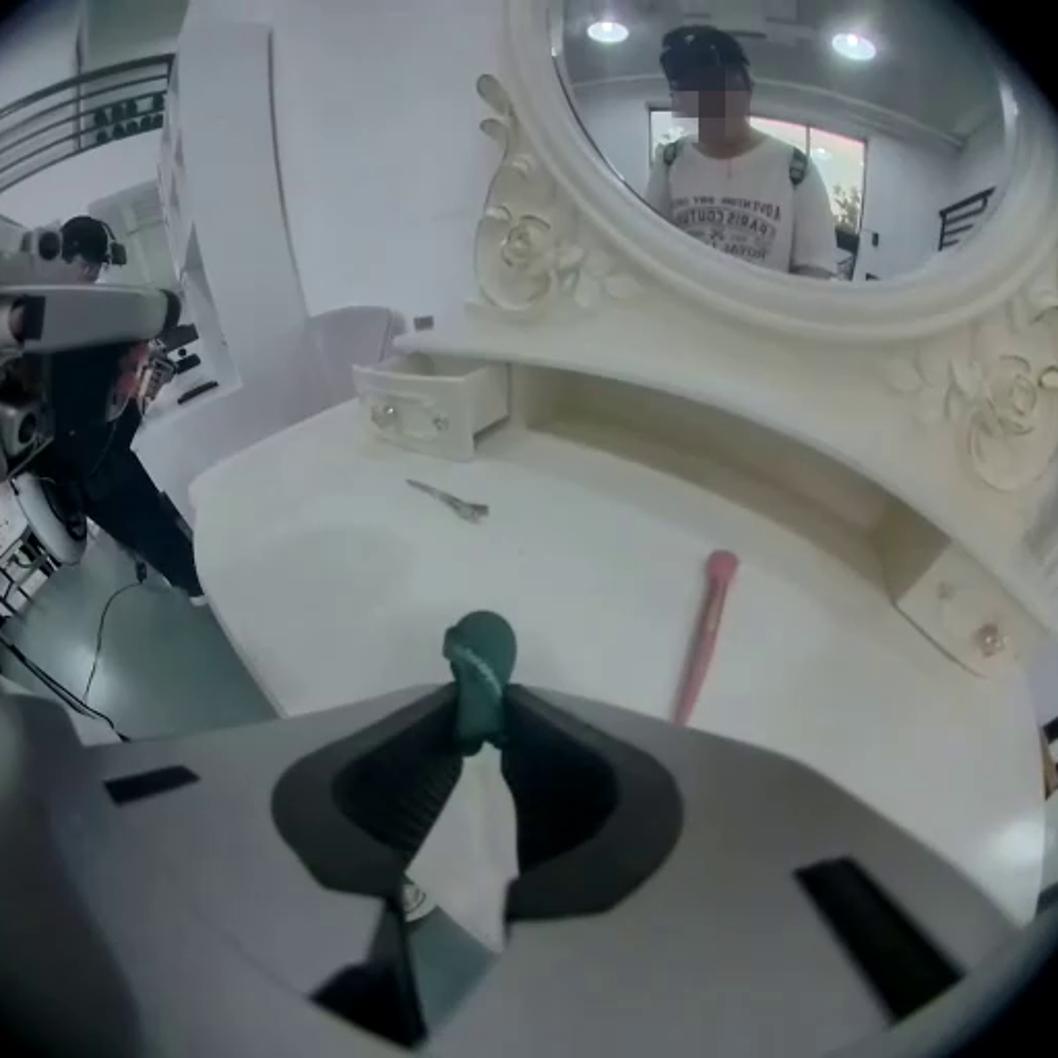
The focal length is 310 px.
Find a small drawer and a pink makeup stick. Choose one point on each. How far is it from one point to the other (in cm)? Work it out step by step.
Small drawer: pixel (428, 401), depth: about 25.8 cm
Pink makeup stick: pixel (709, 625), depth: about 14.9 cm
Offset across the image: about 24.2 cm
Depth offset = 25.8 - 14.9 = 10.9 cm
Straight-line distance = sqrt(offset across the image^2 + depth offset^2) = sqrt(24.2^2 + 10.9^2) = 26.5 cm
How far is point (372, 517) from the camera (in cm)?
23.6
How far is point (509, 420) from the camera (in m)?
0.332
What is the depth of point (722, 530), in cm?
20.7
